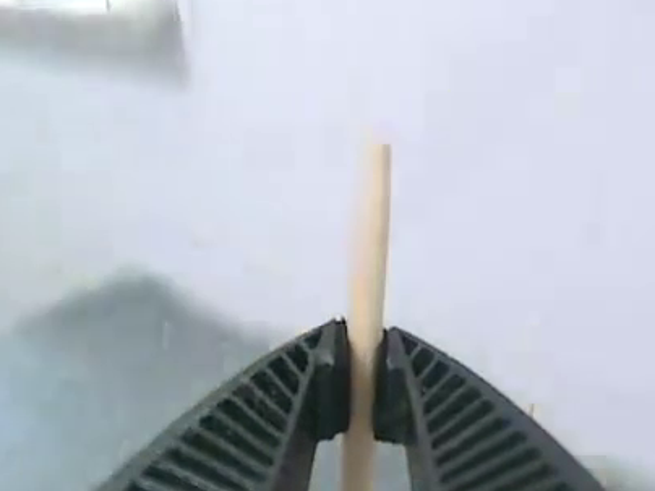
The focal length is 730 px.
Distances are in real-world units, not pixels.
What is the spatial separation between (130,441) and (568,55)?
1.326 feet

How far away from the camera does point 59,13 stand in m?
0.759

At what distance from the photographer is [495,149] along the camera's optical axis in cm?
49.2

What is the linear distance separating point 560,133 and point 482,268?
0.127m

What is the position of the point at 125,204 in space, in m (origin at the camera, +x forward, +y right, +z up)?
(0.815, -0.214, 0.044)

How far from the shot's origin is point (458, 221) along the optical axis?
53.7 cm

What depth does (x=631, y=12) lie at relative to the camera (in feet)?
1.291

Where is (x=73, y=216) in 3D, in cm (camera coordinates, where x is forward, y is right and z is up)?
(88.9, -29.0, 3.5)

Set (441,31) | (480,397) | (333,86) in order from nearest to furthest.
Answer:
(480,397)
(441,31)
(333,86)

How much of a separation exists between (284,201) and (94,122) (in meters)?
0.263

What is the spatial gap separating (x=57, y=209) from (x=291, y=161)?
0.396 metres

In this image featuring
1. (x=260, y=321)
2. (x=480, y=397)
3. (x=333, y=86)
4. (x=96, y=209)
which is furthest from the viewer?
(x=96, y=209)

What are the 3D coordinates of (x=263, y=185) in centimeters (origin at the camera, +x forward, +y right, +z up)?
(66.3, -5.7, 5.4)

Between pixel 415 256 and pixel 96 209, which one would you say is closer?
pixel 415 256

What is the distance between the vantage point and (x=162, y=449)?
9.7 centimetres

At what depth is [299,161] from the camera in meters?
0.624

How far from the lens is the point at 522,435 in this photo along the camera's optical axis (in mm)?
96

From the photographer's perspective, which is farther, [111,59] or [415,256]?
[111,59]

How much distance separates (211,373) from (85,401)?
0.311 ft

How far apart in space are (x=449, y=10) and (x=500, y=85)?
0.198ft

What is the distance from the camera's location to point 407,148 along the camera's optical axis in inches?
21.35

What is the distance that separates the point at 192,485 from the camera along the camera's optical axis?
9.2 centimetres

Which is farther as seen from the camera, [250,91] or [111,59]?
[111,59]
